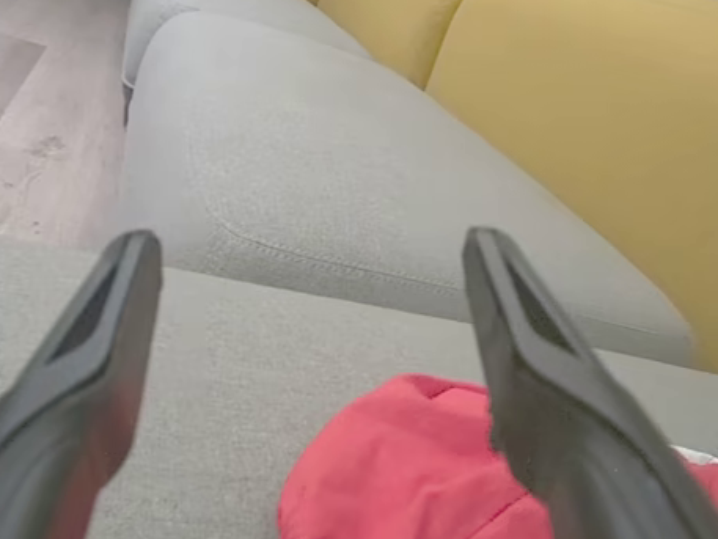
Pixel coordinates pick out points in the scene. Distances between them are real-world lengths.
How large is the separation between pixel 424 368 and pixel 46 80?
5.673 ft

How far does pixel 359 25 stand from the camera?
215.5cm

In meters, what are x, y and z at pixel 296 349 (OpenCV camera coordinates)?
(-0.032, 0.040, 0.397)

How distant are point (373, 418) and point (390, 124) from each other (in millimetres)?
768

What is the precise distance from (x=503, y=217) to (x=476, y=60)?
2.523 ft

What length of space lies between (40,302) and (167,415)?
0.316ft

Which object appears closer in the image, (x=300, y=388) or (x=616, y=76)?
(x=300, y=388)

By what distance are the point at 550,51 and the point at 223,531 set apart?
117.3cm

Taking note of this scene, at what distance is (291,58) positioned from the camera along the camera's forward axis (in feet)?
4.032

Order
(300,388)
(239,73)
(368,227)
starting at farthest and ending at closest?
(239,73), (368,227), (300,388)

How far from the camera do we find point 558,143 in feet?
3.925

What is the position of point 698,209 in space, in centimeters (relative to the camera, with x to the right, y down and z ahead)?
(39.2, -7.1, 91.4)

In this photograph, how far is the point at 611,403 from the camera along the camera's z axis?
81mm

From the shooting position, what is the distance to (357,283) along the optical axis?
67.0 cm

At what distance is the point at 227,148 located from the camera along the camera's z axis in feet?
2.517

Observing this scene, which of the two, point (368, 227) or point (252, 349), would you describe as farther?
point (368, 227)

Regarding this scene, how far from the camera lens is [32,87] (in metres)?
1.776

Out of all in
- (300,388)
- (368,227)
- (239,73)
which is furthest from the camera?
(239,73)

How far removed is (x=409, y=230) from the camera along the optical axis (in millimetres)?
724

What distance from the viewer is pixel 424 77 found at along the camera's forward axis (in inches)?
69.32

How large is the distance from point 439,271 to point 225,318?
34.1cm

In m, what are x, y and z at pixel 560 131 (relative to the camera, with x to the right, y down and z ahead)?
(0.311, -0.217, 1.204)
